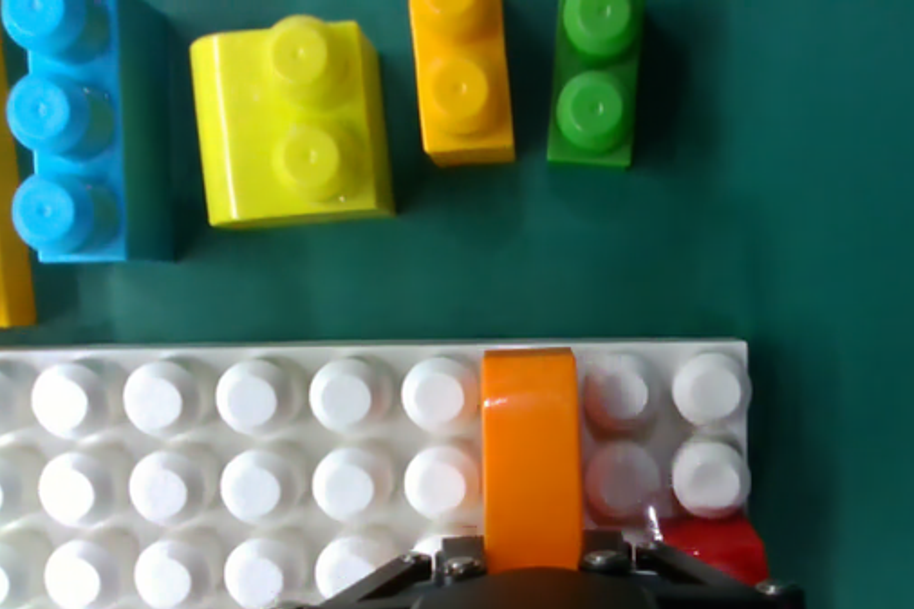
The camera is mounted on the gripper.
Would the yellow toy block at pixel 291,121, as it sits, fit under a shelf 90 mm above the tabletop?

Yes.

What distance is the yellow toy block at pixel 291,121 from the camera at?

~274 mm.

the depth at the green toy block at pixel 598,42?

~275 mm.

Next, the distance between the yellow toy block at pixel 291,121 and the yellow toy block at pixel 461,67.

~62 mm.

